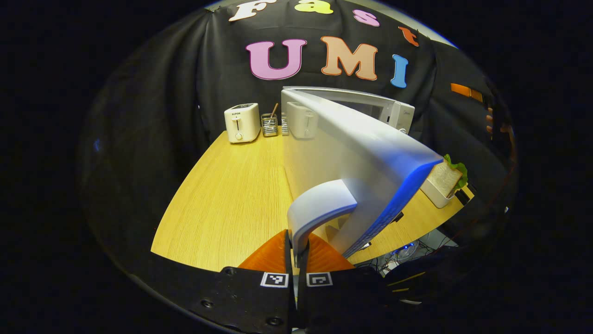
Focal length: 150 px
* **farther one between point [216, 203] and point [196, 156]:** point [196, 156]
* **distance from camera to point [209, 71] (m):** 0.498
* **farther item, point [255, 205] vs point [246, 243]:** point [255, 205]
